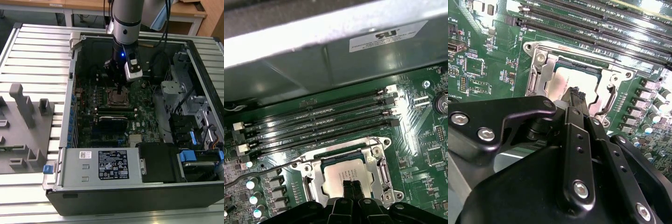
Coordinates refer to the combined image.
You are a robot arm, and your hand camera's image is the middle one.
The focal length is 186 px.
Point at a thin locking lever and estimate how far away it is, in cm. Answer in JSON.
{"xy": [259, 172], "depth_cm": 18.4}
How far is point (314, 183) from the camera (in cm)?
17.6
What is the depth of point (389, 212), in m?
0.099
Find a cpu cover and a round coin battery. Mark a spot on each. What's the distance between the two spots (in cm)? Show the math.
Cpu cover: at (379, 171), depth ~ 17.8 cm
Round coin battery: at (446, 103), depth ~ 17.9 cm
Difference across the image ~ 9.2 cm
Depth difference = 17.9 - 17.8 = 0.1 cm
Total distance = sqrt(difference across the image**2 + depth difference**2) = sqrt(9.2**2 + 0.1**2) = 9.2 cm
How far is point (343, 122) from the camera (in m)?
0.181
